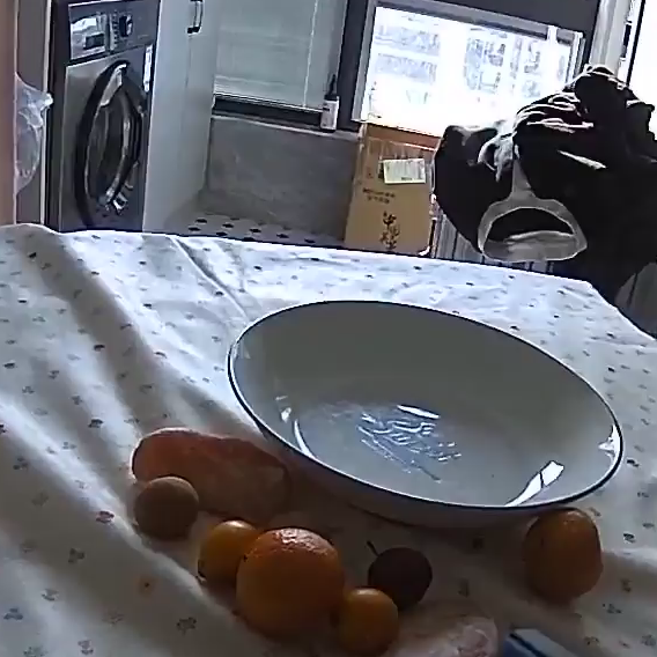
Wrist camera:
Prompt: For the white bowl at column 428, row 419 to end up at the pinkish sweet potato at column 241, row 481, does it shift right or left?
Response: left

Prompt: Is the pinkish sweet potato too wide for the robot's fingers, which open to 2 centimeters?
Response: yes

